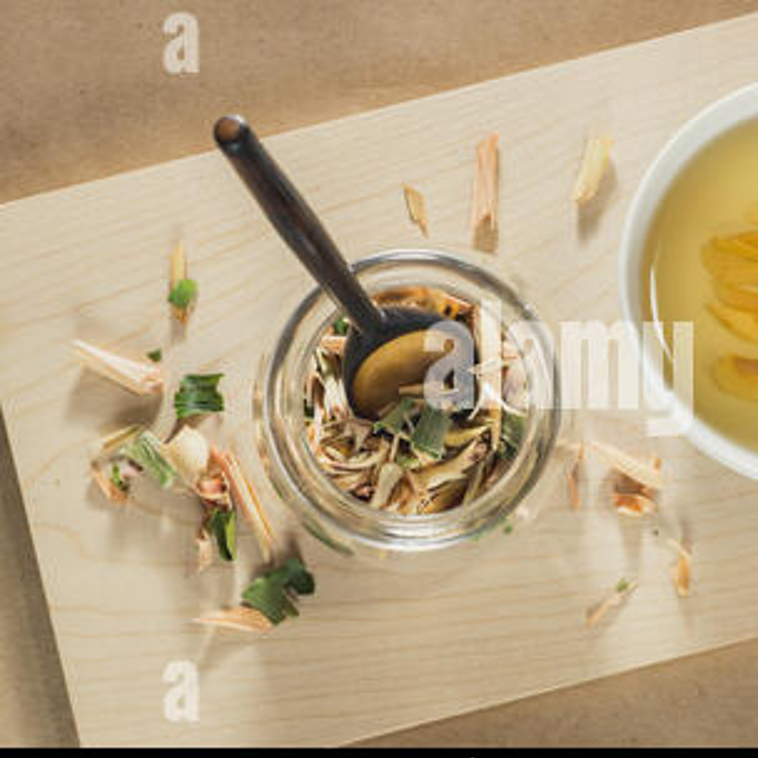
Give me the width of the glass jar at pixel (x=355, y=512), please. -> 3 inches
